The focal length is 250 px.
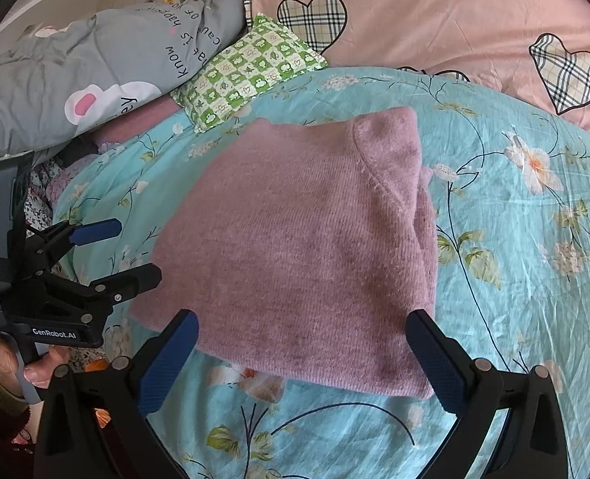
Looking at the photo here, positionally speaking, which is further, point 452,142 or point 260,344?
point 452,142

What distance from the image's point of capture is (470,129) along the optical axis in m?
0.259

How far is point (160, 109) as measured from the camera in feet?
1.684

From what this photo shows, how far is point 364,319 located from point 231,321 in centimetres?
7.9

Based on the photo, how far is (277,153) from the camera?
0.231m

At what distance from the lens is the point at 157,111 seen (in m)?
0.509

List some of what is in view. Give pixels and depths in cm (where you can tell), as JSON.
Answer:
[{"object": "folded mauve knitted garment", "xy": [304, 248], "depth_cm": 14.6}, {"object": "turquoise floral bedsheet", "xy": [525, 296]}]

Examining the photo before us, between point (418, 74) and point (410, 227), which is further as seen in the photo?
point (418, 74)

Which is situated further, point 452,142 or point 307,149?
point 452,142

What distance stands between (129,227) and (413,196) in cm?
35.9

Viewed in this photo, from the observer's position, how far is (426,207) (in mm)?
162

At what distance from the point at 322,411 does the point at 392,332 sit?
0.070 m

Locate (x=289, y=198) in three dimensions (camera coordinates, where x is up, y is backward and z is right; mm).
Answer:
(29, -173, -4)

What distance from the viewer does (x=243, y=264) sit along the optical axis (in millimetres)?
156

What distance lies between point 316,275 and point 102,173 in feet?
1.708

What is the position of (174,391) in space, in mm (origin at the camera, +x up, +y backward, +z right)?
(-122, -155, -99)

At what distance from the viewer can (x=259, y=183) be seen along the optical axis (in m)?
0.199

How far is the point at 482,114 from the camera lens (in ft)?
0.867
